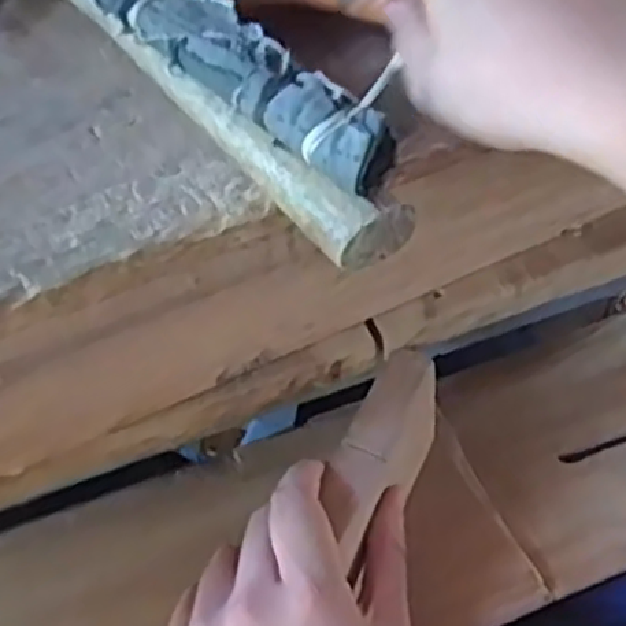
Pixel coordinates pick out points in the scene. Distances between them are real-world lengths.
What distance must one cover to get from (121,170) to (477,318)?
0.18 metres

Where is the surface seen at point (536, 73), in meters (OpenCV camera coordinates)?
(0.072, -0.077, 0.285)

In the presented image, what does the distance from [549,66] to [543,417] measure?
0.856 ft

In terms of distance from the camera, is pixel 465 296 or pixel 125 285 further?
pixel 465 296

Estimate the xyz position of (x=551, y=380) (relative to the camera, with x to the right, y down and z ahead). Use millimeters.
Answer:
(139, 39, 514)

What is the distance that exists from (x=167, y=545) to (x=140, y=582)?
0.02m

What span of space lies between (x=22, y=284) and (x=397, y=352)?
18.5 centimetres

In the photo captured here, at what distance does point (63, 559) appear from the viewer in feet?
1.49

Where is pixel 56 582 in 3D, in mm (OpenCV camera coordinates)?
(-120, 129, 444)

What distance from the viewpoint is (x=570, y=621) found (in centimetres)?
40.9

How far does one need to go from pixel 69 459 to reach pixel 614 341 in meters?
0.31

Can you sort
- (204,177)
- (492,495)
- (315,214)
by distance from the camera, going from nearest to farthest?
(315,214) → (204,177) → (492,495)

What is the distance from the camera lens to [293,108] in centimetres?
32.8

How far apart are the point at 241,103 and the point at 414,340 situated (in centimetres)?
15.9

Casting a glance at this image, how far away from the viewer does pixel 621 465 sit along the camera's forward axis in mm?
475

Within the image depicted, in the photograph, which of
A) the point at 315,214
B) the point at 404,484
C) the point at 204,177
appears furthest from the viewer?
the point at 404,484

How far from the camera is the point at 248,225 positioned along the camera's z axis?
369 millimetres

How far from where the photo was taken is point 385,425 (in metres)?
0.41

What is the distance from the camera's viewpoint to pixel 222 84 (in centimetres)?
34.8

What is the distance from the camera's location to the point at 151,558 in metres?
0.45

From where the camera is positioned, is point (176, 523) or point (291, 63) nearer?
point (291, 63)

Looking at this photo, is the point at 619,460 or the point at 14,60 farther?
the point at 619,460

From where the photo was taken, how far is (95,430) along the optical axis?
0.41m
